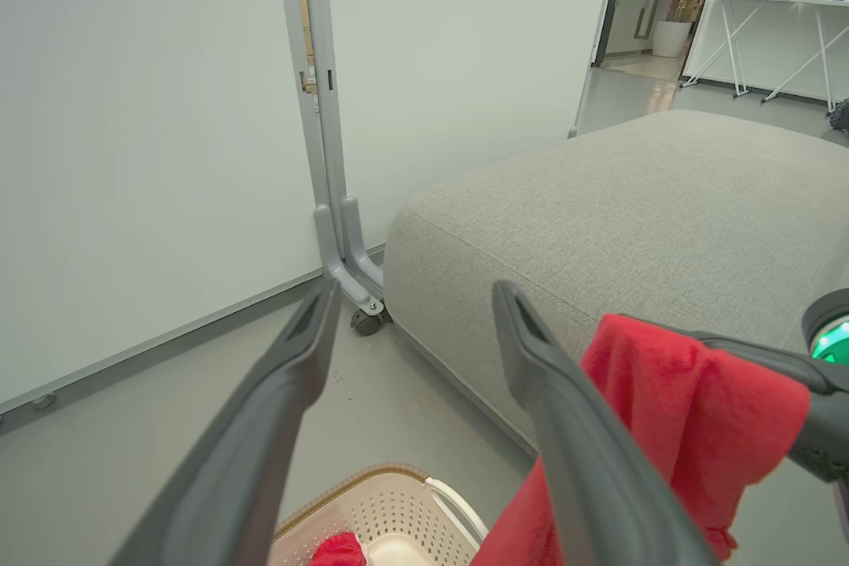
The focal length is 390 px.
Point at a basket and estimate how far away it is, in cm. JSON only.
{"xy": [380, 503], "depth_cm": 48.6}
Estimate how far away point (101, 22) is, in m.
0.489
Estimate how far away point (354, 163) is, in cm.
84.3
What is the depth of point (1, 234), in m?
0.515
